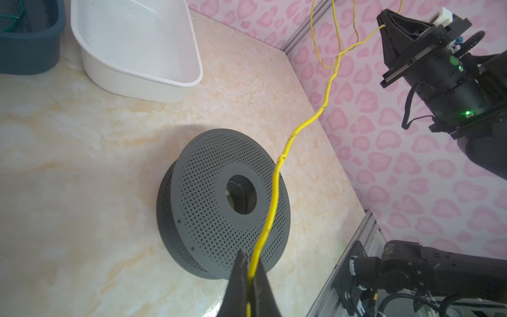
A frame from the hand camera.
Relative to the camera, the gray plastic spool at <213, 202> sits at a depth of 8.7 inches.
